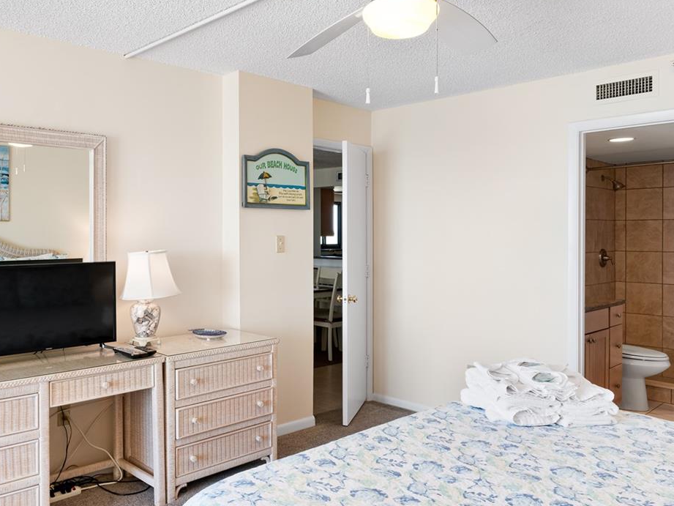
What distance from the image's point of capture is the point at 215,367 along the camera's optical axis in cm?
317

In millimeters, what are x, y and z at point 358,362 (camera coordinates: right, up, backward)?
(140, -836, -4557)

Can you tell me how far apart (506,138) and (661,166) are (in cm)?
247

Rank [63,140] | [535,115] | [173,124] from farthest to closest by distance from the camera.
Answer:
[535,115] → [173,124] → [63,140]

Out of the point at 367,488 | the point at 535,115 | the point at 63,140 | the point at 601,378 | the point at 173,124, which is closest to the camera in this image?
the point at 367,488

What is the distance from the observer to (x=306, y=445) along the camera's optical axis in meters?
3.87

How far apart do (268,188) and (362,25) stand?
1.32 metres

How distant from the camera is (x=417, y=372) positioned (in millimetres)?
4844

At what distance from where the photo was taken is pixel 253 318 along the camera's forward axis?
12.7 ft

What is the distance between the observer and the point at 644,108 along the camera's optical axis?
382 centimetres

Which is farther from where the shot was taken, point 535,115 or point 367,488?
point 535,115

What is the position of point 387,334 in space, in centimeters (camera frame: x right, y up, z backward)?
(39, -68, -503)

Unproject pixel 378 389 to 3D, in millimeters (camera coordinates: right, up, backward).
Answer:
(325, -1149, -5084)

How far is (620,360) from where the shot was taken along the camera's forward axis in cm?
533

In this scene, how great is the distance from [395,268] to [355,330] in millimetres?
751

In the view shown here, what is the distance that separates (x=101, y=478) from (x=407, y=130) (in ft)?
11.1

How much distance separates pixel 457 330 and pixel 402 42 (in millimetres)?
2294

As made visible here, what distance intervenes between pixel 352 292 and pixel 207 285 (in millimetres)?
1159

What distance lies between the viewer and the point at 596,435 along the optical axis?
238cm

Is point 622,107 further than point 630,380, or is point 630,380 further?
point 630,380

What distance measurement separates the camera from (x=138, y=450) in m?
3.18

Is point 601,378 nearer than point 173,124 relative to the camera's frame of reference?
No

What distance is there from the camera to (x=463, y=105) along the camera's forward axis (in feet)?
15.0
